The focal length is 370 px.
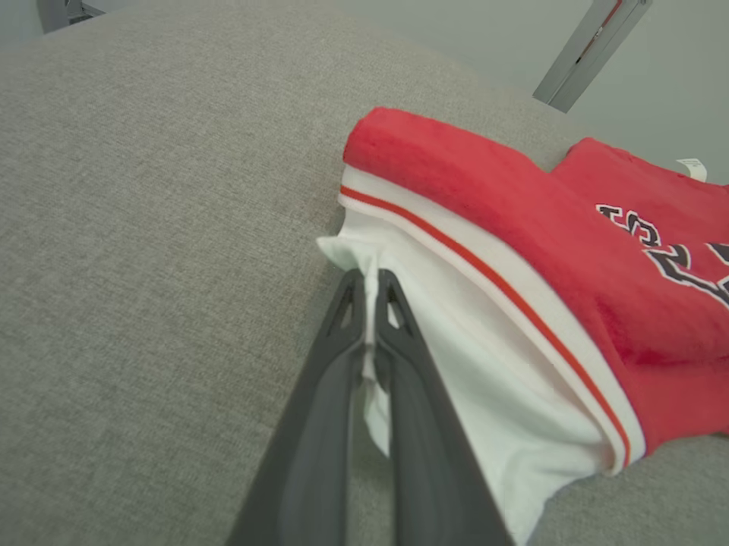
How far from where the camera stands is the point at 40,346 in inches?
4.55

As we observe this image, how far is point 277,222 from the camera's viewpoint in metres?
0.166

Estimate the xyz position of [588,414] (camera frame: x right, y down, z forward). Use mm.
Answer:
(80, 51, 133)

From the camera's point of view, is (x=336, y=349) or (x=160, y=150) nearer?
(x=336, y=349)

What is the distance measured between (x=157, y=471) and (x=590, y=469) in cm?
14.8

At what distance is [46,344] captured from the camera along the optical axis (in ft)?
0.381

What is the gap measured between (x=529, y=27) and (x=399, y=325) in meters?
0.708

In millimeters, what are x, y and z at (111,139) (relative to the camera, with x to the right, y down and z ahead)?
(-120, -63, 167)

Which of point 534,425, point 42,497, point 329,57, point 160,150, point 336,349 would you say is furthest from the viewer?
point 329,57

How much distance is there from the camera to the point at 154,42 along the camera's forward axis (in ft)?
0.758

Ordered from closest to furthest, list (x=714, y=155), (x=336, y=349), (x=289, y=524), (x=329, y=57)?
(x=289, y=524) < (x=336, y=349) < (x=329, y=57) < (x=714, y=155)

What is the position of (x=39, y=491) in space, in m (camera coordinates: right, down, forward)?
(-0.091, 0.062, 0.099)

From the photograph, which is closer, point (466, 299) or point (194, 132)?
point (466, 299)

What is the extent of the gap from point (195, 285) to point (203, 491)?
0.229 feet

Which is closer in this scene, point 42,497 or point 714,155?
point 42,497

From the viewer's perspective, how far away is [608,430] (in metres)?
0.131

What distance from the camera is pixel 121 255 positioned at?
138 mm

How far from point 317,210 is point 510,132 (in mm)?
193

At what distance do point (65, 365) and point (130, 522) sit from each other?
52 mm

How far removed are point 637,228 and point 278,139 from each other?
0.731 ft

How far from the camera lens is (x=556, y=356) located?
0.135m

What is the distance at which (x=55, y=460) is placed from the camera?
0.104 meters

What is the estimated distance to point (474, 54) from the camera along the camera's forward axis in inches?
25.26
